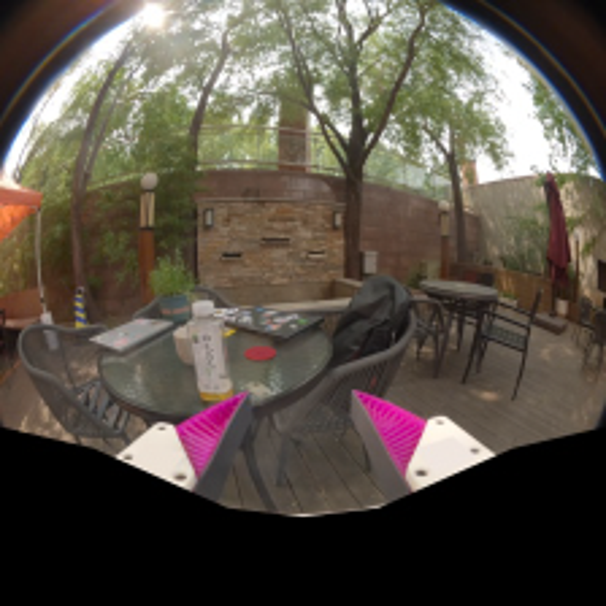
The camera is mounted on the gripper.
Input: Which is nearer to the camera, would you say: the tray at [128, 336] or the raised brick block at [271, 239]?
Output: tray
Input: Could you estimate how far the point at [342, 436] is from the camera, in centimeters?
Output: 109.8
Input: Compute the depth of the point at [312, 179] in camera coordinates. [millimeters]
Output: 3692
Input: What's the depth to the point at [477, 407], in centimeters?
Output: 112.8
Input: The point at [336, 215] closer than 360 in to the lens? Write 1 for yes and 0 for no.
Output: 1
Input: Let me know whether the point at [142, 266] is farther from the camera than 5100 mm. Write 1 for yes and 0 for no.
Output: 0
